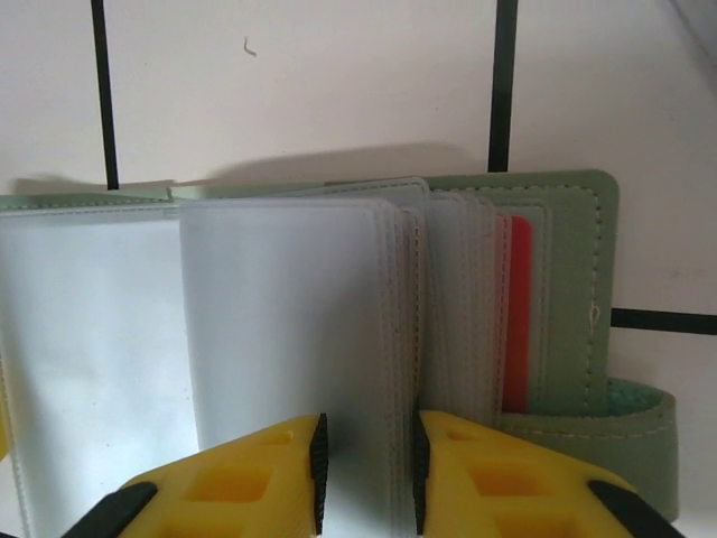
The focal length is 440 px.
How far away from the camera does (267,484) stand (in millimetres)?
64

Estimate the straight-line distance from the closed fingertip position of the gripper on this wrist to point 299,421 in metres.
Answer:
0.02

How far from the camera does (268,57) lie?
0.10m

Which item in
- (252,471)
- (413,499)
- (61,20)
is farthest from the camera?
(61,20)

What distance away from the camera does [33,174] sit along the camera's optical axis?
0.13 meters

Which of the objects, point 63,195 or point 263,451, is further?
point 63,195

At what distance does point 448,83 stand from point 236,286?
62mm

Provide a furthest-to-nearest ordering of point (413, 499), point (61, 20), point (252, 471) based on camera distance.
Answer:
point (61, 20), point (413, 499), point (252, 471)

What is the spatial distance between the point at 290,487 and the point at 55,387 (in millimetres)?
97

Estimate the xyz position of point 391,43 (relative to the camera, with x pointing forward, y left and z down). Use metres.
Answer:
(0.093, -0.007, -0.049)

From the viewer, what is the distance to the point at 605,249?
0.09 m

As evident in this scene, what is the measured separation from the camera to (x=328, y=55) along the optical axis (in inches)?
3.81

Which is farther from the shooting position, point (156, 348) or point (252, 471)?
point (156, 348)

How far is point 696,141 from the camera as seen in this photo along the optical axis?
0.08m

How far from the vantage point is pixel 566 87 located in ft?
0.28

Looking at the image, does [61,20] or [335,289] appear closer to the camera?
[335,289]

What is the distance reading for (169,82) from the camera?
109 mm

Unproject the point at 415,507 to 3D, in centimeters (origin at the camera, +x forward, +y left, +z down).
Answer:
(9.3, -1.2, 4.9)

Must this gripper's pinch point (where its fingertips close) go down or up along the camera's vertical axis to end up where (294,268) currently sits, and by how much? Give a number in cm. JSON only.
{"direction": "up", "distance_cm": 3.5}

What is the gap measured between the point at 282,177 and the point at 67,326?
73 mm

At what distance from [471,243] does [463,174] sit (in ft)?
0.06

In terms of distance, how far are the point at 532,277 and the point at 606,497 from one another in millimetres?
39

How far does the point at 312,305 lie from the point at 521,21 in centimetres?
6.9

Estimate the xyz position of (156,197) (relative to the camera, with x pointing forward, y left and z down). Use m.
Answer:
(0.116, 0.053, -0.020)

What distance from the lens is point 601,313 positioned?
0.282 ft

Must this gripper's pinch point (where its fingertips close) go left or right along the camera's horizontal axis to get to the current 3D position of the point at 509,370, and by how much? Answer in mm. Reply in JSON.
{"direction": "right", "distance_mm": 28}

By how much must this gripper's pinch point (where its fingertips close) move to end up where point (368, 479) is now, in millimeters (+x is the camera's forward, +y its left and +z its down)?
(0, 0, 9)
